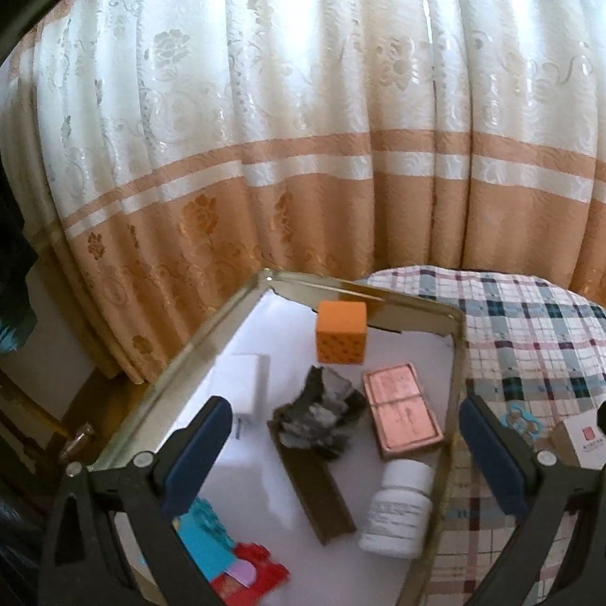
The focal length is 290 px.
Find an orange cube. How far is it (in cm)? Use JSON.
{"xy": [341, 331], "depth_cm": 21.7}
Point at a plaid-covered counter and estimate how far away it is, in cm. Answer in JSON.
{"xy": [562, 336], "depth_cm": 24.7}
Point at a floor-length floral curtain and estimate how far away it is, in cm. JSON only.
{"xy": [353, 163], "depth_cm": 33.5}
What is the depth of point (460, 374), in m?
0.182
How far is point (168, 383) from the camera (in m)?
0.178
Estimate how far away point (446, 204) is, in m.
0.348
